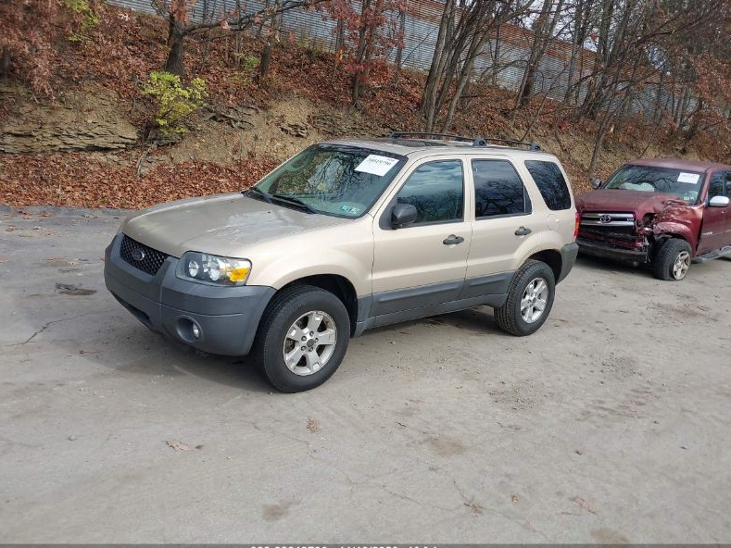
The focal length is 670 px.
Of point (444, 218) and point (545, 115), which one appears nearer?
point (444, 218)

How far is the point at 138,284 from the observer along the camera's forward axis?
15.8ft

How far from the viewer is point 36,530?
3.15 metres

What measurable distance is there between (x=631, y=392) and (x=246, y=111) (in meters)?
11.6

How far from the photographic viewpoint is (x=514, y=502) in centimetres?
381

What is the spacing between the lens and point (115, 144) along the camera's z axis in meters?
12.9

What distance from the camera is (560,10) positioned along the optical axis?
13884 mm

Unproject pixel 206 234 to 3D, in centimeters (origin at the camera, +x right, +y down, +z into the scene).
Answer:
(-113, -28, 474)

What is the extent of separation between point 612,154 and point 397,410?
21.4m

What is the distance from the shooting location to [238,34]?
15.5m

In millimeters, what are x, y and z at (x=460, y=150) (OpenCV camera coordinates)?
(867, -1125, 6087)

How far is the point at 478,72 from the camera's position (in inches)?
806

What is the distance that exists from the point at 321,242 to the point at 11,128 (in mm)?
9848

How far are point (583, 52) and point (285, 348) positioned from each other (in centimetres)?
1961

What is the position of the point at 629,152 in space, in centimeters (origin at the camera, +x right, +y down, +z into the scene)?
(958, -443, 2440)

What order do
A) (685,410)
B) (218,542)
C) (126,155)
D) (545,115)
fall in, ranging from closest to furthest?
(218,542), (685,410), (126,155), (545,115)

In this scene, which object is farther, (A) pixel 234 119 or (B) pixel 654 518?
(A) pixel 234 119

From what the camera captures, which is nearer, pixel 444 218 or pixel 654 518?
pixel 654 518

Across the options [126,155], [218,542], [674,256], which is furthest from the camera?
[126,155]

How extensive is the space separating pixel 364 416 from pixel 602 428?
1722 millimetres

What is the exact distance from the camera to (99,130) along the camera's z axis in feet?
42.2

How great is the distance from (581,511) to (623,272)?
7667 mm

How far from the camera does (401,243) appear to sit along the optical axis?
5.36 meters
